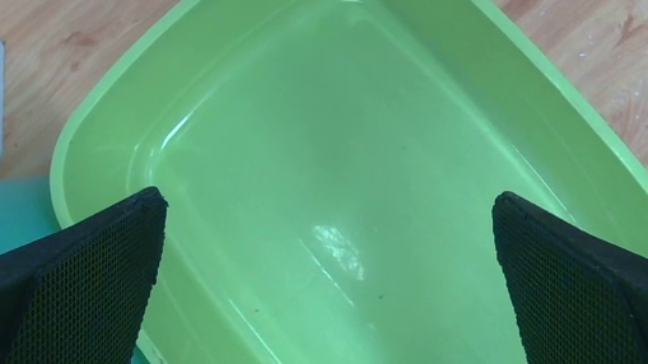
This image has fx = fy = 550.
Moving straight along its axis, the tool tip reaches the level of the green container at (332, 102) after 189 mm.
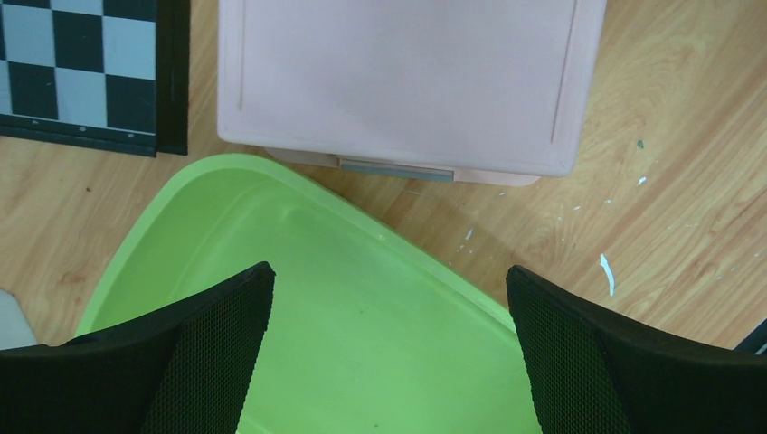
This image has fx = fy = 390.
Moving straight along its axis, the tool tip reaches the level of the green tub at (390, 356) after 38 mm.
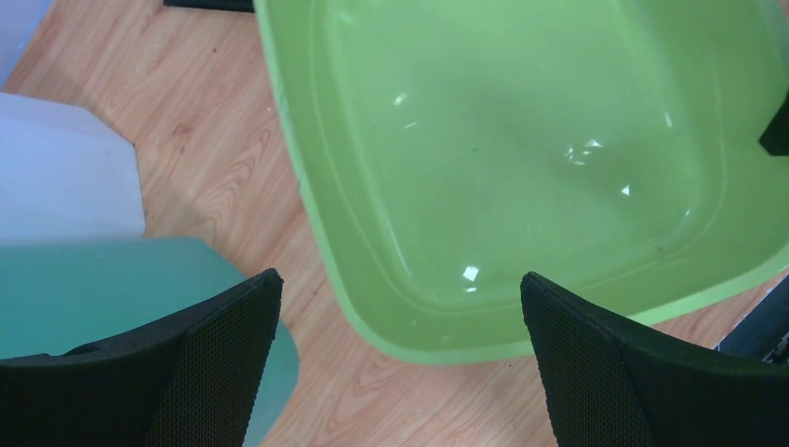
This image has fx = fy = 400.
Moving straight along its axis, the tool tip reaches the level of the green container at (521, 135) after 164 mm.
